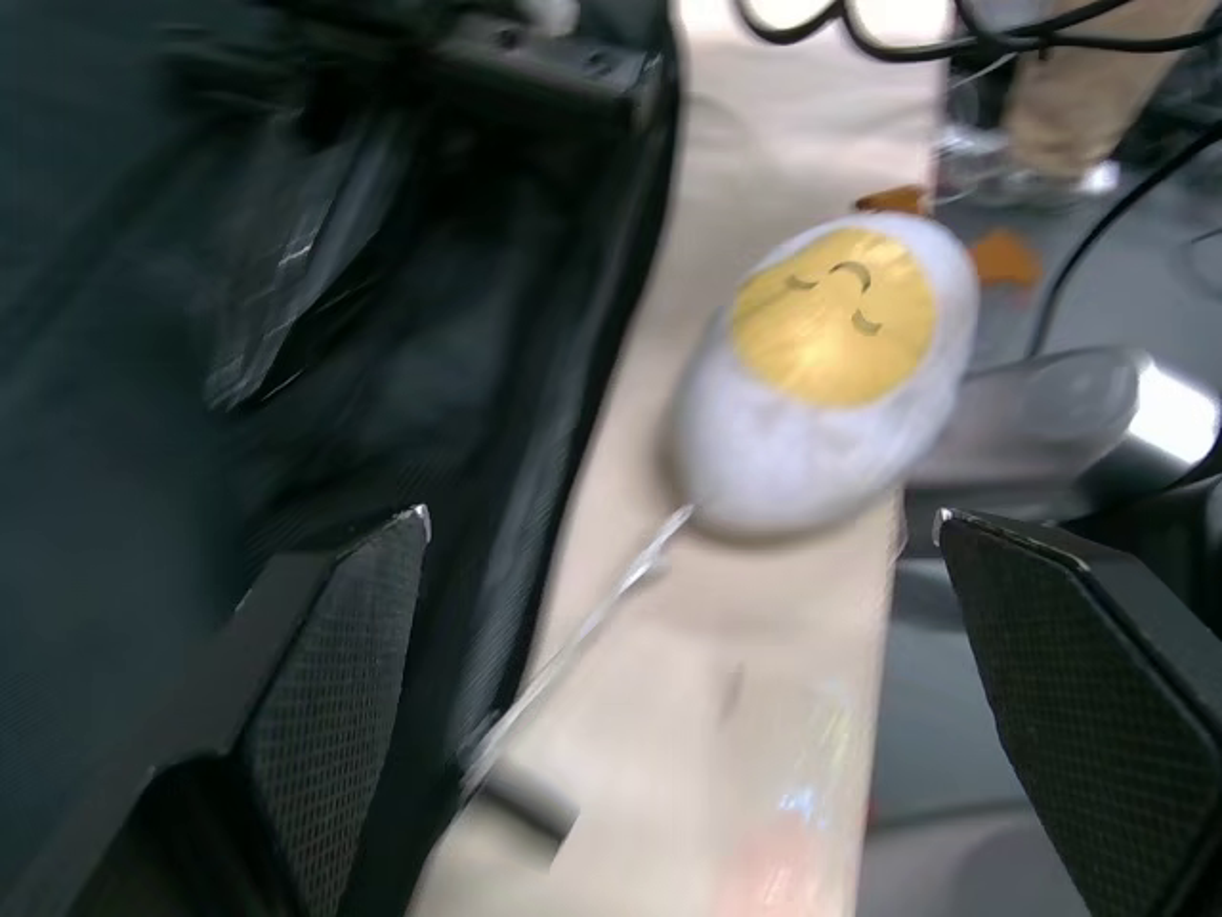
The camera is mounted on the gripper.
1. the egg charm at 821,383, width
I'd put it at 5.9 cm.
